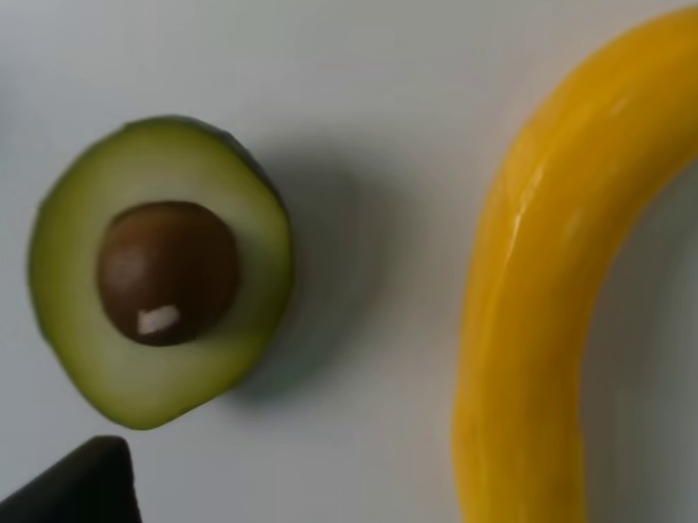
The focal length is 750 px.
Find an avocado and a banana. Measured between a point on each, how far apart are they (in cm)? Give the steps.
Avocado: at (160, 273), depth ≈ 18.7 cm
Banana: at (529, 342), depth ≈ 20.6 cm
Difference across the image ≈ 9.7 cm
Depth difference = 20.6 - 18.7 = 1.9 cm
Total distance = √(difference across the image² + depth difference²) = √(9.7² + 1.9²) = 9.9 cm
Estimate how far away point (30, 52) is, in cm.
23.5
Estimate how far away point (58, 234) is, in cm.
20.0
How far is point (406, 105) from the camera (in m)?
0.23
